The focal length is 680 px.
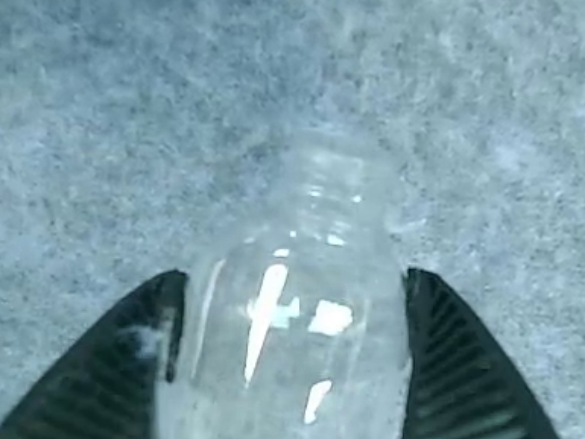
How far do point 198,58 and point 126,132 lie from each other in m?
0.025

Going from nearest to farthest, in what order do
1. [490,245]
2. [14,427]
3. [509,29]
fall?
1. [14,427]
2. [509,29]
3. [490,245]

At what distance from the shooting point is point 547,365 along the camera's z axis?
0.180 m

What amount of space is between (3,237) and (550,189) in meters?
0.132

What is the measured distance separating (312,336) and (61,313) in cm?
6.6

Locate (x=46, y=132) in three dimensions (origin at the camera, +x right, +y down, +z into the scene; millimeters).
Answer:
(-56, -20, 159)

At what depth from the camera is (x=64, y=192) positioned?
16.5cm

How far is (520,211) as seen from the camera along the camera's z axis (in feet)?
0.530

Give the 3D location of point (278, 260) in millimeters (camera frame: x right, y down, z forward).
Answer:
(-3, 9, 159)

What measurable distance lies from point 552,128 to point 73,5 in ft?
0.358

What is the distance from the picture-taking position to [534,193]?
16.0 centimetres

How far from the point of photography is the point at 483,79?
148mm

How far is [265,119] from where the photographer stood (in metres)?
0.155

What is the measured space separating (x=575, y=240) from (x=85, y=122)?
0.390 ft

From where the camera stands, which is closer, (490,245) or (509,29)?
(509,29)

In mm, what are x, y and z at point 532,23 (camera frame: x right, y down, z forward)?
(52, -42, 143)

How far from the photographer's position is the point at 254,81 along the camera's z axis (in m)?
0.151

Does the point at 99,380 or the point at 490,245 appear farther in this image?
the point at 490,245

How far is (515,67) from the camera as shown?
0.147 m

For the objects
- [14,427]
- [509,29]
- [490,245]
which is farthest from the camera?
[490,245]

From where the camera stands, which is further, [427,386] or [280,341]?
[280,341]

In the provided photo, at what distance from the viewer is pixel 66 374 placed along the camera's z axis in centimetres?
9.5

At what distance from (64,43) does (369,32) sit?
0.067m
